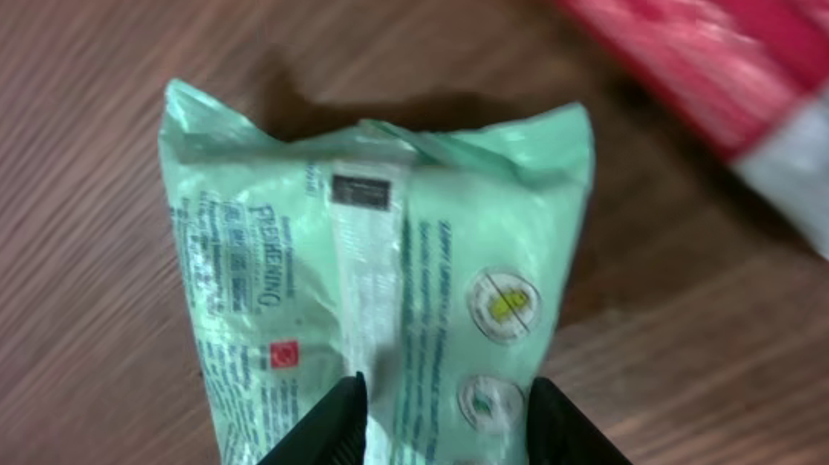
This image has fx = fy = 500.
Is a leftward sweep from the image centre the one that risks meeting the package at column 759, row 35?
no

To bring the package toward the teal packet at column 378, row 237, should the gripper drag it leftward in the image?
yes

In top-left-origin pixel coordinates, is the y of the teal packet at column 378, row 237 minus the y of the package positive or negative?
positive

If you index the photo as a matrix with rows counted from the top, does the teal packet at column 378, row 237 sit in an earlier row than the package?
no

